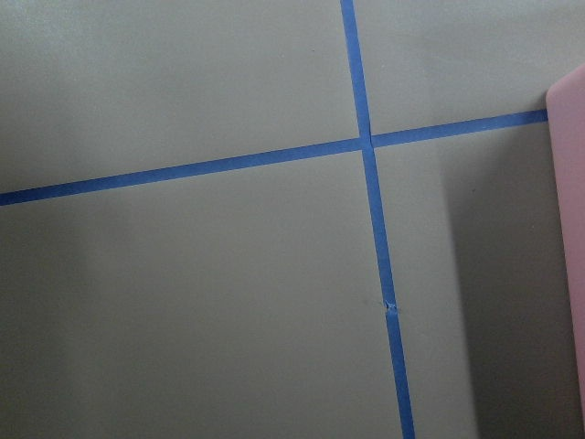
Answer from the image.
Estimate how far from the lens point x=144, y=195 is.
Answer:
Maybe 35.4 centimeters.
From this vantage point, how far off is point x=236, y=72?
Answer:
It's roughly 34.6 centimeters from the lens.
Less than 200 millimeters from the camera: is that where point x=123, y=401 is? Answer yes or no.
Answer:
no
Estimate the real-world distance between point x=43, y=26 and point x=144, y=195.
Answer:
Best guess: 16.4 centimeters.
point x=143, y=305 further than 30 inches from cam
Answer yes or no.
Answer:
no
